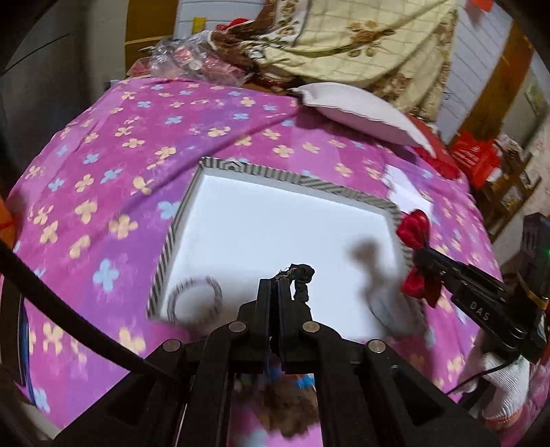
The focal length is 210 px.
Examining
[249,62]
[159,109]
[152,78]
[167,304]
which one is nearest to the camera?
[167,304]

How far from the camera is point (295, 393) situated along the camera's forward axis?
0.162 m

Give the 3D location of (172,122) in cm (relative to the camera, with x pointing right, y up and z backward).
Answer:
(-22.4, 23.6, -37.9)

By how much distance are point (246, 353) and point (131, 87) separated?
721mm

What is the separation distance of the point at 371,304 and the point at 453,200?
1.914ft

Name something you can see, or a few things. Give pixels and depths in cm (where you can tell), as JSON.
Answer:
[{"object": "black scrunchie", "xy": [303, 279], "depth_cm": 13.6}, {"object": "purple flowered cloth", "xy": [102, 165], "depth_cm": 27.4}, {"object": "striped box", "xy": [248, 171], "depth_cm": 30.3}, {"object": "striped bangle", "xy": [194, 299]}]

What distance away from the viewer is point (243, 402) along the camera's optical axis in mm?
150

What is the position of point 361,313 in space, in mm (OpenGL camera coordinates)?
(112, -108, -244)

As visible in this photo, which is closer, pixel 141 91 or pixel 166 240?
pixel 166 240

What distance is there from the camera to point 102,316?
0.163m

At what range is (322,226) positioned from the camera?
0.307 m

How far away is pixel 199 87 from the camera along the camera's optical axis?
0.515 meters

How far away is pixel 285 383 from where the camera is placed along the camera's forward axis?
16.8 cm

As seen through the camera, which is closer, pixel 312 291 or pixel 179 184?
pixel 312 291

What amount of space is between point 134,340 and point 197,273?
109 millimetres

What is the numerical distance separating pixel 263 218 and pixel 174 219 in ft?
0.393

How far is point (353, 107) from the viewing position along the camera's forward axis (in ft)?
1.368

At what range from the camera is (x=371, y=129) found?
474mm
